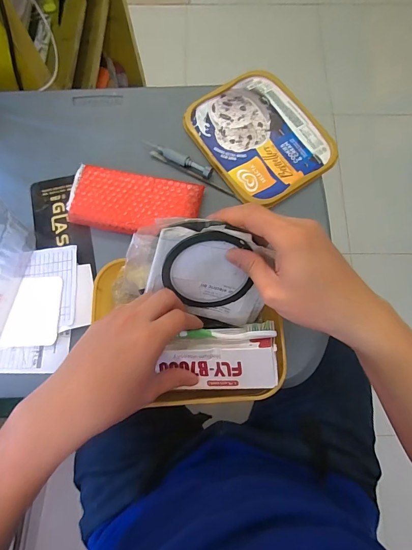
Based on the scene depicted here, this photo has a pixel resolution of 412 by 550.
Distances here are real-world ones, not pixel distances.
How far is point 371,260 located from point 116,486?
1.094 m

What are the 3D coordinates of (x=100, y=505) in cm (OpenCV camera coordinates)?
(-14.6, 32.0, 45.2)

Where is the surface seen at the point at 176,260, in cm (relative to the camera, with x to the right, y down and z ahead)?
(-2.8, -1.4, 31.5)

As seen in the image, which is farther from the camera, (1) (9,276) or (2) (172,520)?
(1) (9,276)

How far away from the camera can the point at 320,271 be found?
0.256 meters

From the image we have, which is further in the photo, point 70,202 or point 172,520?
point 70,202

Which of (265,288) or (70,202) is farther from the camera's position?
(70,202)

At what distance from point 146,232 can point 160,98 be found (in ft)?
0.981

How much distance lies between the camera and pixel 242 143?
0.469m

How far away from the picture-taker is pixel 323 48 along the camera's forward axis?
60.06 inches

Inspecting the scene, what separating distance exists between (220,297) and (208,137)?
0.254 meters

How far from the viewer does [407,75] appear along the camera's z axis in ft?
4.563

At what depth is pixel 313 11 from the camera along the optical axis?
5.152 ft

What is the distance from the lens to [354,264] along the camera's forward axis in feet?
3.886

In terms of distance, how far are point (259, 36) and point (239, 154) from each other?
1.443 m

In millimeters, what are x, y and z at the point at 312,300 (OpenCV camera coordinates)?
(85, 21, 261)

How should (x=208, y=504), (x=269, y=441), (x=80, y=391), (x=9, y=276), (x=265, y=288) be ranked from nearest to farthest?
(x=80, y=391)
(x=265, y=288)
(x=208, y=504)
(x=9, y=276)
(x=269, y=441)

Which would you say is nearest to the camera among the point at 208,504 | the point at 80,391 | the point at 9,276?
the point at 80,391

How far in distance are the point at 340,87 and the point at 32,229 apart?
141.8cm

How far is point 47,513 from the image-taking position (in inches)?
39.07

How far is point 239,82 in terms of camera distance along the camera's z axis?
0.499 meters

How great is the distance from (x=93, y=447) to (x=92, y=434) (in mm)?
265

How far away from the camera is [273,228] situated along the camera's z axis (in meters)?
0.264
